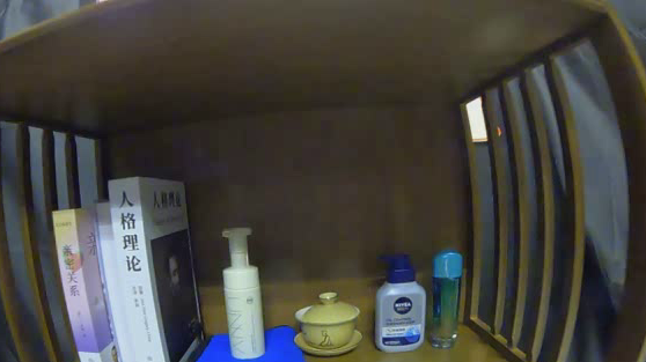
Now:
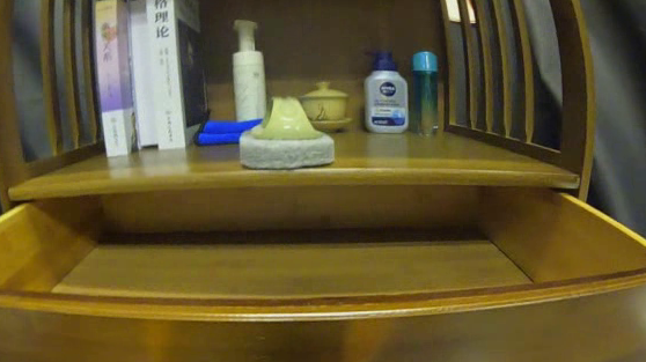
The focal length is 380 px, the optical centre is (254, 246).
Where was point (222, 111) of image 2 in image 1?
[217, 323]
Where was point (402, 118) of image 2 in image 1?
[416, 336]
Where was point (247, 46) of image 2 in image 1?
[239, 261]
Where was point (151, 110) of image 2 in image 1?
[130, 352]
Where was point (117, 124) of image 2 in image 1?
out of view
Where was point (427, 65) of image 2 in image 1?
[450, 270]
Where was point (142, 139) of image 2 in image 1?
out of view
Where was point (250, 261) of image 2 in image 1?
out of view
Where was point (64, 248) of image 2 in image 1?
out of view
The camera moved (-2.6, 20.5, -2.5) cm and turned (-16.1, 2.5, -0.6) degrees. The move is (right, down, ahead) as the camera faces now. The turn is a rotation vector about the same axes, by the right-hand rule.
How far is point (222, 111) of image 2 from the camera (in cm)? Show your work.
Match in image 1: (217, 323)
Lens distortion: too large to triangulate
Estimated depth ≈ 56.9 cm
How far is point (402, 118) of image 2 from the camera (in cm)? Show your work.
Match in image 1: (416, 336)
Lens distortion: too large to triangulate
Estimated depth ≈ 47.3 cm
